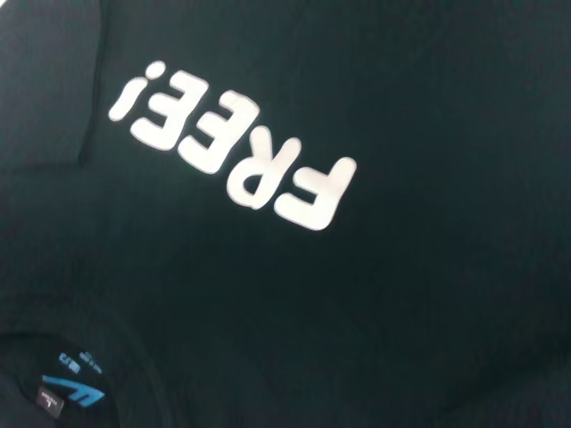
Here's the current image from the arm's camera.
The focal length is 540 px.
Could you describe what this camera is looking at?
The view is filled by a dark piece of fabric that looks like a shirt, with the word "FREE!" printed on it in chunky white letters that appear upside down. In the lower left corner there is a curved neckline with blue markings and a small tag inside.

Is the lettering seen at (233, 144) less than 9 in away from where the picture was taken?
no

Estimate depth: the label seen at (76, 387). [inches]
12

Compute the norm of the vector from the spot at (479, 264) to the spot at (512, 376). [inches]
2

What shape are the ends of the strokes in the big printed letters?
The ends of the strokes are rounded.

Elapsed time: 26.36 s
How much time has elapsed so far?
26.36 seconds

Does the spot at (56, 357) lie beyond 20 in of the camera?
no

